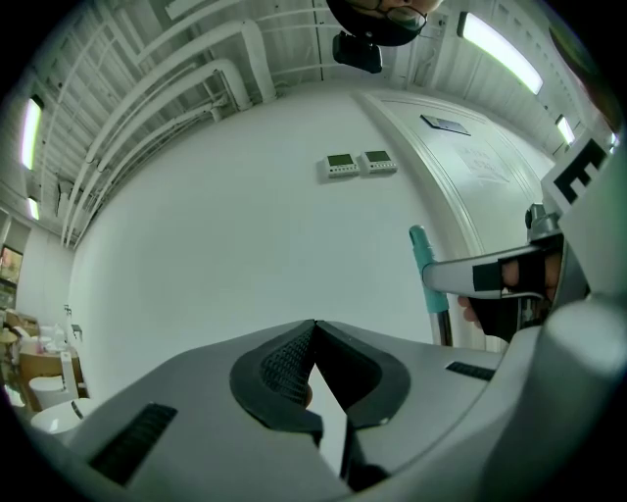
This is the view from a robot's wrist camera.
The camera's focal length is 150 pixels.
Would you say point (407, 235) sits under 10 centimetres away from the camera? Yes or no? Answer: No
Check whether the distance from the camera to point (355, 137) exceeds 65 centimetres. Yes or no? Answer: No
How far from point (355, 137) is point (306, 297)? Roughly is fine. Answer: Approximately 54 centimetres
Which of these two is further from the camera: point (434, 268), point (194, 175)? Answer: Point (194, 175)
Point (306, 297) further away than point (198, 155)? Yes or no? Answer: No
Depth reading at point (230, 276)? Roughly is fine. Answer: Approximately 32 centimetres
